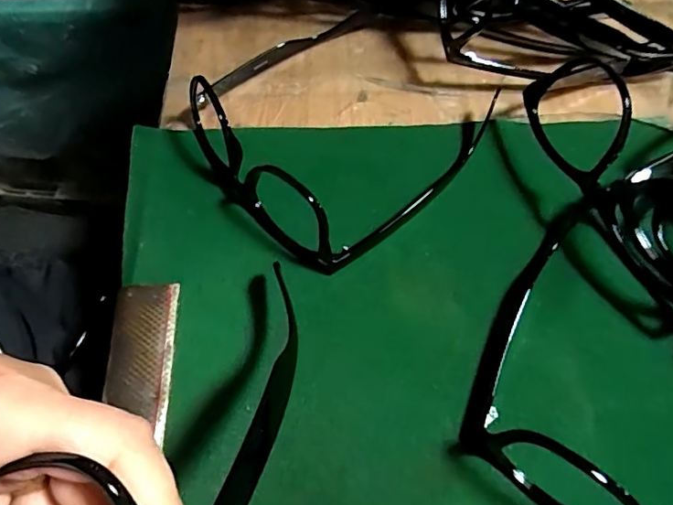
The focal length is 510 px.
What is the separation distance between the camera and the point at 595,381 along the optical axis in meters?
0.265

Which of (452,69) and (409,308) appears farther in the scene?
(452,69)

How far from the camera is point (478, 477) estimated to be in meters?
0.247

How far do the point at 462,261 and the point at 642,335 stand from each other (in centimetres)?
9.3

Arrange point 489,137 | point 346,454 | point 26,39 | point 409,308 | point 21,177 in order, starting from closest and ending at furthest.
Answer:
point 346,454
point 409,308
point 489,137
point 26,39
point 21,177

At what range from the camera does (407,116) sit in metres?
0.328

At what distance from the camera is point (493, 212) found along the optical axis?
298mm

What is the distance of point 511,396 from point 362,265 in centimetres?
9.6

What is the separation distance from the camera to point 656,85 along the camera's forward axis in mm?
337

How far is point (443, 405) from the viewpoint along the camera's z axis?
25.8 centimetres

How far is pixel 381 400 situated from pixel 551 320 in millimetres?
96

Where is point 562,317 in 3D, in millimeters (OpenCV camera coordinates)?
(115, 31, 275)

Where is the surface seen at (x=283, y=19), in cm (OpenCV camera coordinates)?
(-3.9, -17.4, 36.2)

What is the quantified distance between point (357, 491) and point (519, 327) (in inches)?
4.42

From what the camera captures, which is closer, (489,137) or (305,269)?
(305,269)

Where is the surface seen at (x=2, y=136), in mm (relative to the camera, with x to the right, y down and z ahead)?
(-469, -164, 677)

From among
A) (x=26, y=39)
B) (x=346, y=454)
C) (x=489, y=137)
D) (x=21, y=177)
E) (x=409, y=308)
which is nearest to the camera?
(x=346, y=454)

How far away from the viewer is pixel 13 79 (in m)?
0.642

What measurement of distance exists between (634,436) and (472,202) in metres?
0.135

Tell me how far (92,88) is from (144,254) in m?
0.489

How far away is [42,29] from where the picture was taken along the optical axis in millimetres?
541

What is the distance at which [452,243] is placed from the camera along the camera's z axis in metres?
0.291

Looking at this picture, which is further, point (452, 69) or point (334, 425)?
point (452, 69)
